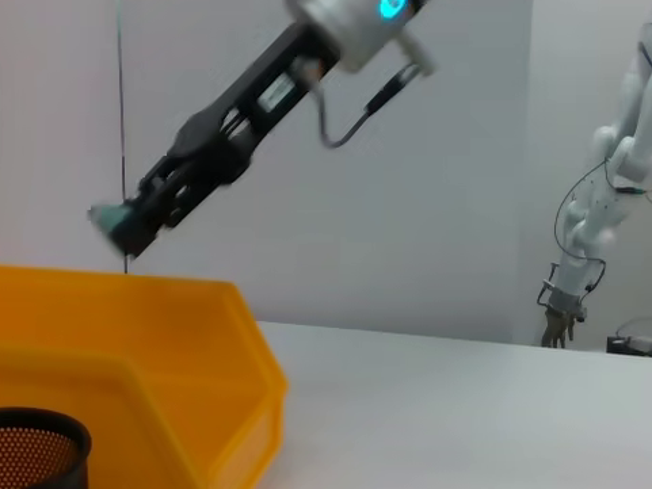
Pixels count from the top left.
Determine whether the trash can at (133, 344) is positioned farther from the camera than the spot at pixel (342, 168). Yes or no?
no

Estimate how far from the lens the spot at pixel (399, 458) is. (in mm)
538 mm

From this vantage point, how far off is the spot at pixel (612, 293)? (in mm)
2367 mm

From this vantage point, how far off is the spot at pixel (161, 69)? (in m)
0.816 m

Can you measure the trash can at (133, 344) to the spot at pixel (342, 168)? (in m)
0.361 m

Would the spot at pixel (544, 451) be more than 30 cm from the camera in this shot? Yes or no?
yes

